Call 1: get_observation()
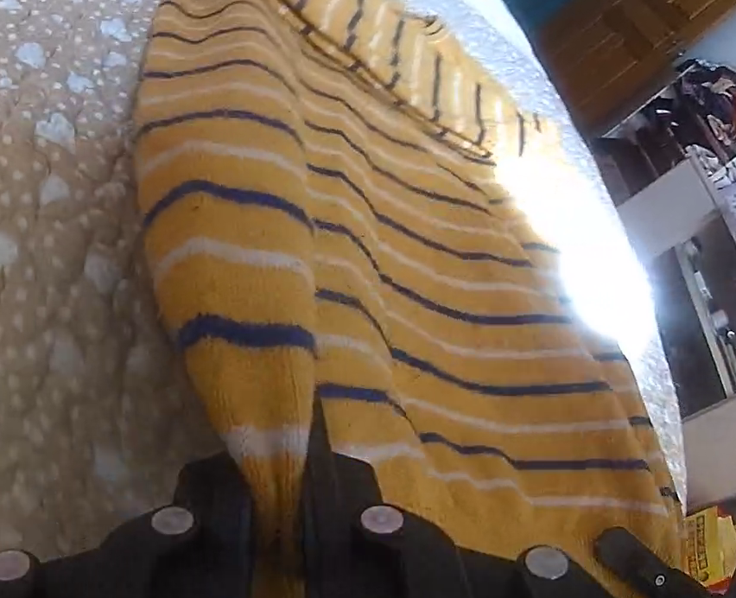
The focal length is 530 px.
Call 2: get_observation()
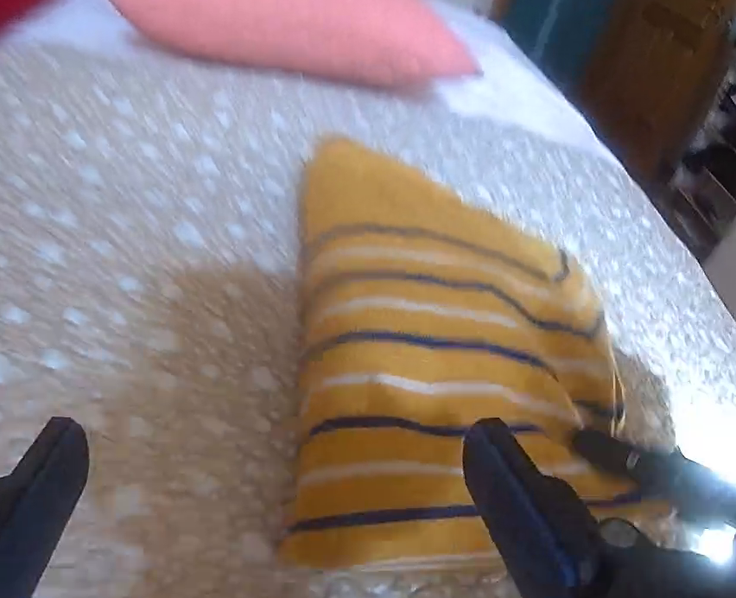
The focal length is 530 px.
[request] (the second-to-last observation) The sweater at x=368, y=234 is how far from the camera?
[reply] Around 24.2 cm.
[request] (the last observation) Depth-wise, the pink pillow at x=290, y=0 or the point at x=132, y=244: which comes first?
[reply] The point at x=132, y=244.
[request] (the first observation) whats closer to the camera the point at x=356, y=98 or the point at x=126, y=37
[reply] The point at x=126, y=37.
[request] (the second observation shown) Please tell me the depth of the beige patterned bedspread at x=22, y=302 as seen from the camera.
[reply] Around 25.6 cm.
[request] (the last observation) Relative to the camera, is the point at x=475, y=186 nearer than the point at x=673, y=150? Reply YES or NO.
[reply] YES.
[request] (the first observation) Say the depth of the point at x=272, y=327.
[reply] Around 11.6 cm.
